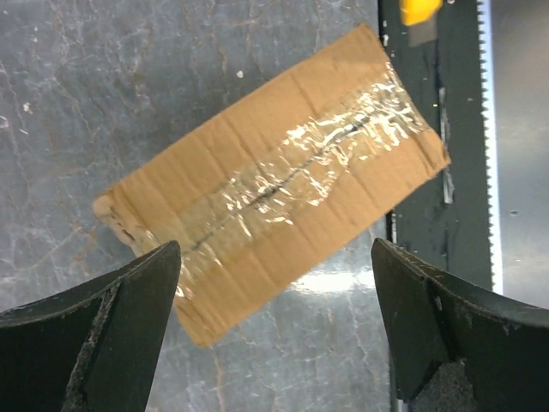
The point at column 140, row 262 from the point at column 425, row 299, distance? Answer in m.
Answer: 0.094m.
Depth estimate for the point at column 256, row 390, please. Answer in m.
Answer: 0.339m.
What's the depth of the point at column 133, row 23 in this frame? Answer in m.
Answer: 0.327m.
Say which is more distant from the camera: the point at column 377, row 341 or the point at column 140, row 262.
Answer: The point at column 377, row 341.
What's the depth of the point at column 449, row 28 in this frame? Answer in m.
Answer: 0.371m.
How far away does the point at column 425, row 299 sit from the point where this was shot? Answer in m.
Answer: 0.095m.
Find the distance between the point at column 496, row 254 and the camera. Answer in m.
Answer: 0.375m.
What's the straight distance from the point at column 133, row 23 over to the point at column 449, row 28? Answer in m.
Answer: 0.337m.
